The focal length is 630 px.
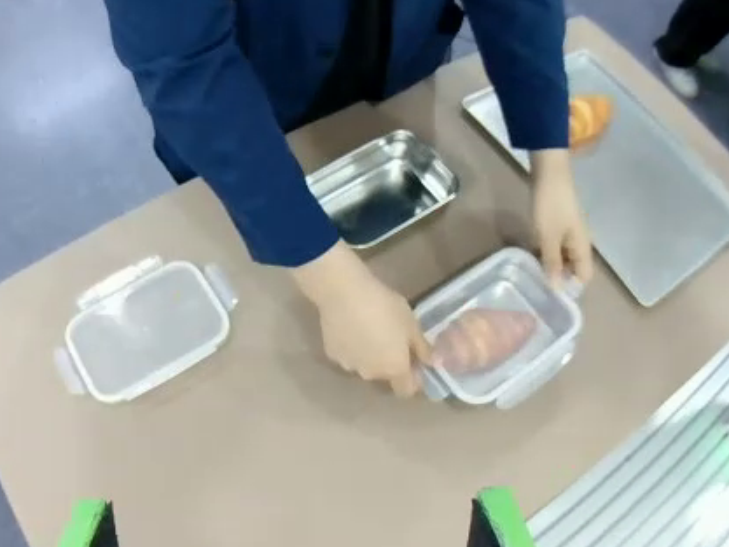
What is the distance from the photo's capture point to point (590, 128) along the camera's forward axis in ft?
2.99

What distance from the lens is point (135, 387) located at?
0.69 meters

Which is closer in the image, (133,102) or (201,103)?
(201,103)

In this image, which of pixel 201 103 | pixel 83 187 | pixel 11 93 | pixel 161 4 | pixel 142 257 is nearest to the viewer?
pixel 161 4

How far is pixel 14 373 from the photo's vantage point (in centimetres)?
68.5

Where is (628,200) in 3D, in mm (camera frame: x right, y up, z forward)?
(395, 115, 893)

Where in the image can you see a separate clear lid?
[142,331]

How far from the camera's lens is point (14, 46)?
2.21 metres

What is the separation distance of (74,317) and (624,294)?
719mm

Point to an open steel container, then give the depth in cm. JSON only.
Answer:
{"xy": [383, 187], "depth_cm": 86.1}

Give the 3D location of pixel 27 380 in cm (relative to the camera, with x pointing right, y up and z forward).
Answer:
(-40.6, -12.4, 68.3)

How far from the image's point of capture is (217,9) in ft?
1.78

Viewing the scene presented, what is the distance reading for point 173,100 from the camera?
55.7 cm

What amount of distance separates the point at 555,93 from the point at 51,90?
78.74 inches

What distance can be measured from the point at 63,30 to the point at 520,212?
86.38 inches

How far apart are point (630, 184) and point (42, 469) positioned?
89.5cm

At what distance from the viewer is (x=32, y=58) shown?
217.3 cm

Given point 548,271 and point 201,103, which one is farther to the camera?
point 548,271

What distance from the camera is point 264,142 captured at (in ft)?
1.91

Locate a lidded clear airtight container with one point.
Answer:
(497, 327)
